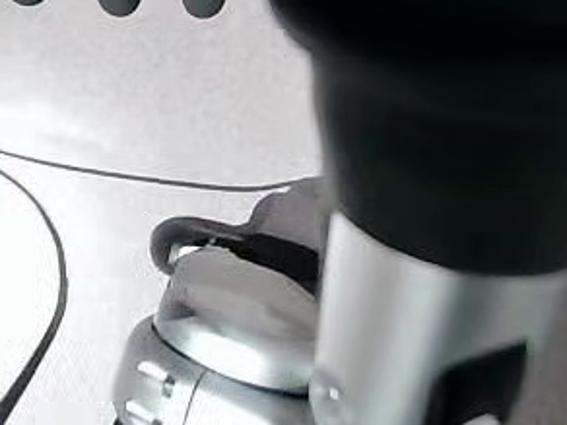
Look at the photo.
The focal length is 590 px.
Point <266, 41> is how far from the camera? Give it in cm. Roughly is fine. Answer: Around 59 cm.
Point <154, 150> — depth? Give it in cm. Roughly is fine. Answer: Around 58 cm.
How far does point <158, 72> lie from the point of view of this shot? Give it in cm. Roughly is fine. Answer: Around 58 cm.
